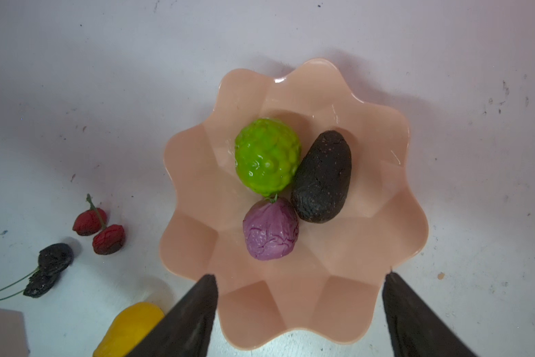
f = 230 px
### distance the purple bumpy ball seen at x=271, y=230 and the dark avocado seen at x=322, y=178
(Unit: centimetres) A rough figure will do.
6 centimetres

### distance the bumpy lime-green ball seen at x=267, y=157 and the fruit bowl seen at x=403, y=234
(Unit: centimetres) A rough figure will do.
14 centimetres

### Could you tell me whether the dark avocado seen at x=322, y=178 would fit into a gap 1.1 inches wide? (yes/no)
No

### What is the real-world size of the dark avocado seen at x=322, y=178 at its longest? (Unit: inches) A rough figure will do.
3 inches

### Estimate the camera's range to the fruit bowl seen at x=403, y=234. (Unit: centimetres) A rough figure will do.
20 centimetres

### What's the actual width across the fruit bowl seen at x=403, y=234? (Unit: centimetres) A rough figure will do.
23 centimetres

